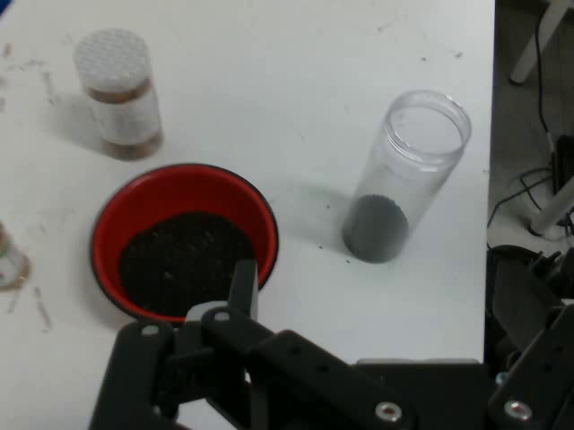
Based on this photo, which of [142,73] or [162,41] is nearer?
[142,73]

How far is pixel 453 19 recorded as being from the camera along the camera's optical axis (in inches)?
28.57

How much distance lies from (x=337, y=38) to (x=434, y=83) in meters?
0.134

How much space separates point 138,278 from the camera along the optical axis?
0.462 meters

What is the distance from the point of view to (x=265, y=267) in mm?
453

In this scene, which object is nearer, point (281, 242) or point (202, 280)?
point (202, 280)

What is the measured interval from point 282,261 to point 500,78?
1134 millimetres

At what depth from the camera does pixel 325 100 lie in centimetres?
63.4

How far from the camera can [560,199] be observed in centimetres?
110.6

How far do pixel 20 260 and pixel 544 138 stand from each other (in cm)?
123.9

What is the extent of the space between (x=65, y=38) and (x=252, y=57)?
221 millimetres

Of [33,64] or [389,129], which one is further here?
[33,64]

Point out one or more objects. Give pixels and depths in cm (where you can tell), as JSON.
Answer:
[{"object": "bowl", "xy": [184, 242], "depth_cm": 48.6}, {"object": "clear jar", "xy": [407, 187]}, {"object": "cable", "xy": [527, 188]}, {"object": "white-lidded jar", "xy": [117, 95], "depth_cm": 48.2}]

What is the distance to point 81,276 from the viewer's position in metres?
0.496

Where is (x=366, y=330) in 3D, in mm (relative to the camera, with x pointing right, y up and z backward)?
(71, -106, -495)

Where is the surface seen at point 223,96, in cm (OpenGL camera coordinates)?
(-7.4, 13.6, -62.4)

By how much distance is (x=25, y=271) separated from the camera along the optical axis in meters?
0.485

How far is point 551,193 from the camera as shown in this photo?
1.261m
